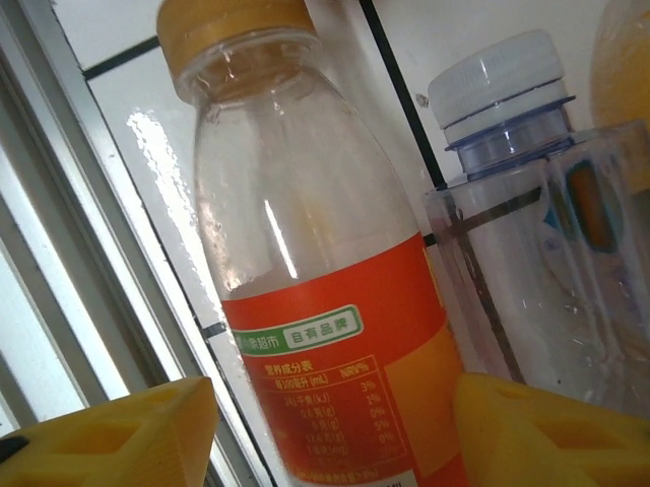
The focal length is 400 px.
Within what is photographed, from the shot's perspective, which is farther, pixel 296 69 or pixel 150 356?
pixel 150 356

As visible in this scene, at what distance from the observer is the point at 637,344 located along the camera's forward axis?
132 millimetres

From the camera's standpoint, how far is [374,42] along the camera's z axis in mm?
132

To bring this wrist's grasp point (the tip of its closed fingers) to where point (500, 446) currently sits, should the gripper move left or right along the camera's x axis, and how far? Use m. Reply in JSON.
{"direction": "right", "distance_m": 0.029}

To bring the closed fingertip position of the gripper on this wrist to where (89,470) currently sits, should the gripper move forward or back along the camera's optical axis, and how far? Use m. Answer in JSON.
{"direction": "back", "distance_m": 0.037}

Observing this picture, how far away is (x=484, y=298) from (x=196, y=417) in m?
0.10

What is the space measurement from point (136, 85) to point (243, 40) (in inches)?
2.50

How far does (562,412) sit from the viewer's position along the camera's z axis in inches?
2.74

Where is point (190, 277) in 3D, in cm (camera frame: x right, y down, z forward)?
(-4.8, 1.1, 14.4)

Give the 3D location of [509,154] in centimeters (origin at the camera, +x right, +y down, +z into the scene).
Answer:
(4.6, -2.3, 10.0)

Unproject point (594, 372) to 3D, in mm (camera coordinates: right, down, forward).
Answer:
(96, 45, 142)

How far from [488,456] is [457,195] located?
8.5 centimetres

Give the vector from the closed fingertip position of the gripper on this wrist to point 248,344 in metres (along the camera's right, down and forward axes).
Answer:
(-0.020, -0.012, 0.000)

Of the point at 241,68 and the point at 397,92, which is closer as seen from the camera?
the point at 241,68

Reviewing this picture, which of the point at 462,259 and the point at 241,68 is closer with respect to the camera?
the point at 241,68

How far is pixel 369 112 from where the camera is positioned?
13.5 centimetres

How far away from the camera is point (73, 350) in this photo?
0.15 meters

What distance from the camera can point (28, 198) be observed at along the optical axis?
144 mm

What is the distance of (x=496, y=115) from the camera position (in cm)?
9.5

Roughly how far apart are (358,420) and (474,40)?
0.12 metres

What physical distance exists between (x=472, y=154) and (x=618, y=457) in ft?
0.24

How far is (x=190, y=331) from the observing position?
0.482ft

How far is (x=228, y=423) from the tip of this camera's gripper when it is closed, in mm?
76

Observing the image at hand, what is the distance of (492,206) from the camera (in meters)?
0.14

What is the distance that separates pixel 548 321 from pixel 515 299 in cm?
1.4
